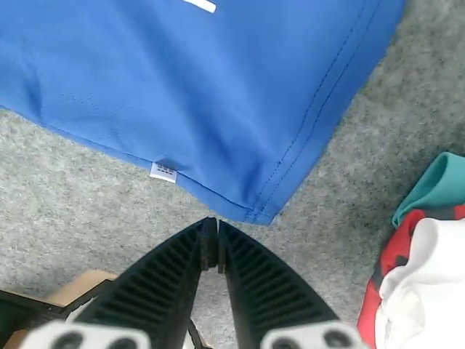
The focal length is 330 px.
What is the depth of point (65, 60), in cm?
17.5
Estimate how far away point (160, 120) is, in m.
0.19
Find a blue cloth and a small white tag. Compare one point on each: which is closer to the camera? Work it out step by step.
Blue cloth: pixel (233, 96), depth: about 17.8 cm
Small white tag: pixel (160, 172), depth: about 20.3 cm
Compare the depths: 17.8 < 20.3
Closer: blue cloth
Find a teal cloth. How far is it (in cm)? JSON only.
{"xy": [439, 188], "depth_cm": 17.0}
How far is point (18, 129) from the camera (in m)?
0.20
